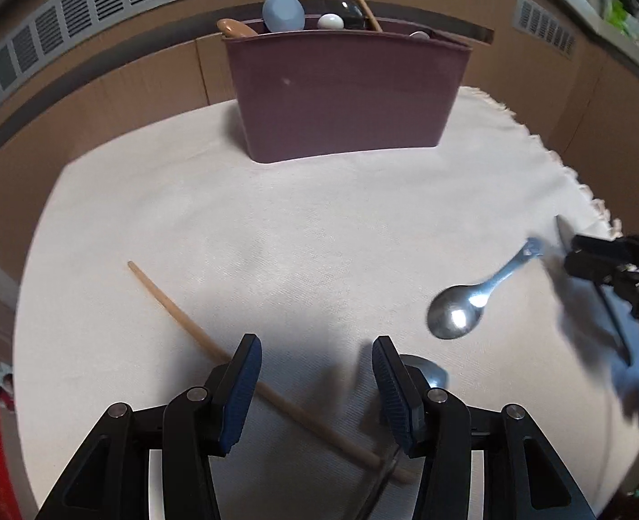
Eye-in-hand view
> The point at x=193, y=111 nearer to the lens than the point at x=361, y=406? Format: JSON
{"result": false}
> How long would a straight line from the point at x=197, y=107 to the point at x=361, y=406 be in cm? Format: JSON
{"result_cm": 33.2}
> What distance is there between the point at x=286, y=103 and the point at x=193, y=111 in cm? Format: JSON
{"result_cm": 16.9}
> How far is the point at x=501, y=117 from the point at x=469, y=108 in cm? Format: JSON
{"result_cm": 5.4}
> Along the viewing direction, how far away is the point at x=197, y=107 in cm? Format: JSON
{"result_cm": 26.8}
